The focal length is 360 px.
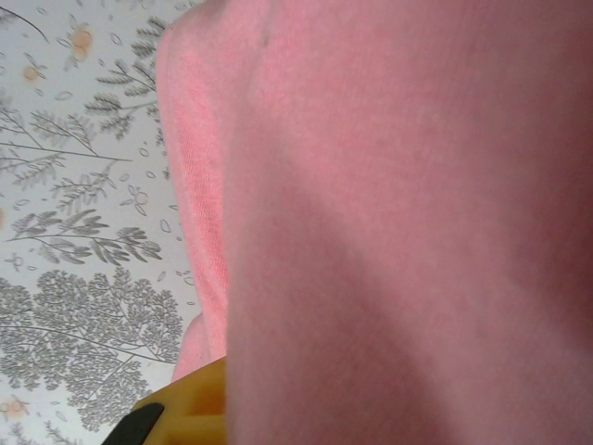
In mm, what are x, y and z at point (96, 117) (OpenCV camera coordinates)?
(-132, -68, 233)

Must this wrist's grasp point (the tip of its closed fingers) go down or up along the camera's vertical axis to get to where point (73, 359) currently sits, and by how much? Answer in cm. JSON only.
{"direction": "down", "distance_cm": 5.5}

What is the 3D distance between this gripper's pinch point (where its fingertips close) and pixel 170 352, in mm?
164

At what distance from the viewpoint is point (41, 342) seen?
238 mm

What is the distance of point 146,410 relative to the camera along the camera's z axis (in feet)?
0.201

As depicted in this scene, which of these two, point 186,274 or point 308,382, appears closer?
point 308,382

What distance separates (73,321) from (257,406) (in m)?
0.223

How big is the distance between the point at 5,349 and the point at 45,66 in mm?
192

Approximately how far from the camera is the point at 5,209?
242mm

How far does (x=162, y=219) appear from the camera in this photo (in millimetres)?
228

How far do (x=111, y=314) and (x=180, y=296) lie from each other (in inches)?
1.93

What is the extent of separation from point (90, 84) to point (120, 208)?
84mm

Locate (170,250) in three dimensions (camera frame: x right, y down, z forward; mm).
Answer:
(-81, 18, 227)

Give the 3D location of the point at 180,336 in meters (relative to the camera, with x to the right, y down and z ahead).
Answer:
(-0.075, 0.072, 0.226)

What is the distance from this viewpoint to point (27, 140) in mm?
239

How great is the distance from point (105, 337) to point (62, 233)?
0.074 metres

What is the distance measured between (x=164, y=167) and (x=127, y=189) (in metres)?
0.029

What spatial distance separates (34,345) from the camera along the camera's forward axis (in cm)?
23.9

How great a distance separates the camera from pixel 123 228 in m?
0.231

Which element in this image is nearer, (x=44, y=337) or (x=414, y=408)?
(x=414, y=408)

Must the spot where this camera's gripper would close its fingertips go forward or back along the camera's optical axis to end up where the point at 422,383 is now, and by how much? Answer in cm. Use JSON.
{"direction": "back", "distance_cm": 3.1}

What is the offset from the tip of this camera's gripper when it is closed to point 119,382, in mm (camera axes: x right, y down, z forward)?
(-117, 68, 138)

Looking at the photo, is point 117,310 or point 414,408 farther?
point 117,310

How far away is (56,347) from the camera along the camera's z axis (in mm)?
237

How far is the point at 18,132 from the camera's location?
0.788 feet
